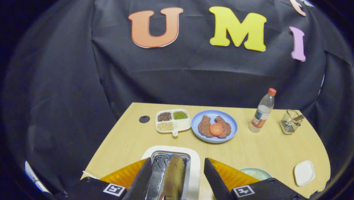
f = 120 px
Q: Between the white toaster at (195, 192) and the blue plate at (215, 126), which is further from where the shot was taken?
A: the blue plate
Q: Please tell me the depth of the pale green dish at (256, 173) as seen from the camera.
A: 25.7 centimetres
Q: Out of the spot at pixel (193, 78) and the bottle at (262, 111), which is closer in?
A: the bottle at (262, 111)
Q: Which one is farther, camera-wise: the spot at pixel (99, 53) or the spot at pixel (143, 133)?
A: the spot at pixel (99, 53)
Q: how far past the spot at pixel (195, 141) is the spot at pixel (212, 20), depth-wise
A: 8.2 centimetres
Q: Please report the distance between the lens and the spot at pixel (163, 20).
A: 55.2 centimetres
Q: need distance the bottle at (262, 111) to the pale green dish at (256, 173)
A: 27.8 centimetres
